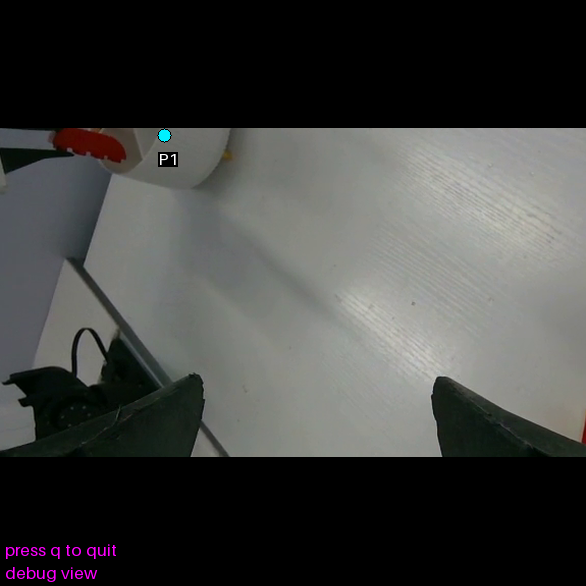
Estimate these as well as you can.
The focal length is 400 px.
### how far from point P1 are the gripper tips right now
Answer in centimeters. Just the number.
34.1

